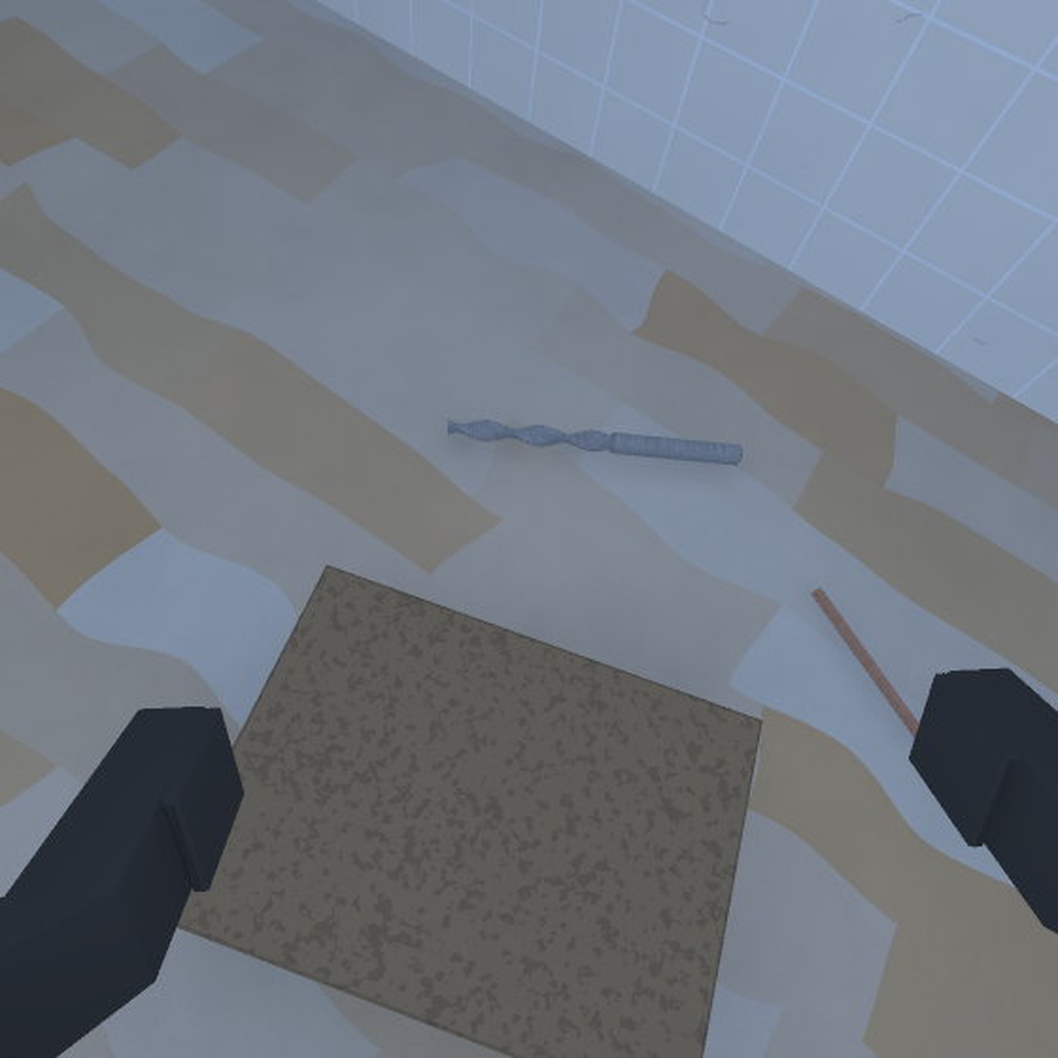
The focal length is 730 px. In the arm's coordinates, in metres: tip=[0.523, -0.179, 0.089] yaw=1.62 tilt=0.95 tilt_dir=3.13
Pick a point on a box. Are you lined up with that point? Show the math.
Box: at (484, 832)
Going straight down, the gripper lands at: (537, 783)
Offset right in the image ≈ -0.010 m
Offset up in the image ≈ -0.008 m
Image right, in the arm's axes = (cos(yaw), sin(yaw)) = (cos(1.62), sin(1.62)) = (-0.049, 0.999)
Image up, in the arm's axes = (-sin(yaw), cos(yaw)) = (-0.999, -0.049)
Move = offset right × image right + offset up × image up = -0.010 × (-0.049, 0.999) + (-0.008) × (-0.999, -0.049) = (0.008, -0.010) m
Target = tip + move = (0.523, -0.179) + (0.008, -0.010) = (0.531, -0.189) m
Length of the move = √(0.008² + (-0.010)²) = 0.013 m
Lined up (within 0.02 m)? 0.013 < 0.02, so yes
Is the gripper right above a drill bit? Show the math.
Drill bit: at (605, 443)
Going straight down, the gripper lands at: (537, 783)
Offset right in the image ≈ 0.027 m
Offset up in the image ≈ 0.092 m
Image right, in the arm's axes = (cos(yaw), sin(yaw)) = (cos(1.62), sin(1.62)) = (-0.049, 0.999)
Image up, in the arm's axes = (-sin(yaw), cos(yaw)) = (-0.999, -0.049)
Move = offset right × image right + offset up × image up = 0.027 × (-0.049, 0.999) + 0.092 × (-0.999, -0.049) = (-0.093, 0.022) m
Target = tip + move = (0.523, -0.179) + (-0.093, 0.022) = (0.430, -0.157) m
Length of the move = √((-0.093)² + 0.022²) = 0.096 m
Lined up (within 0.02 m)? 0.096 ≥ 0.02, so no
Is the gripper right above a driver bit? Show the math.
Driver bit: at (866, 662)
Going straight down, the gripper lands at: (537, 783)
Offset right in the image ≈ 0.088 m
Offset up in the image ≈ 0.029 m
Image right, in the arm's axes = (cos(yaw), sin(yaw)) = (cos(1.62), sin(1.62)) = (-0.049, 0.999)
Image up, in the arm's axes = (-sin(yaw), cos(yaw)) = (-0.999, -0.049)
Move = offset right × image right + offset up × image up = 0.088 × (-0.049, 0.999) + 0.029 × (-0.999, -0.049) = (-0.033, 0.086) m
Target = tip + move = (0.523, -0.179) + (-0.033, 0.086) = (0.490, -0.093) m
Length of the move = √((-0.033)² + 0.086²) = 0.092 m
Lined up (within 0.02 m)? 0.092 ≥ 0.02, so no
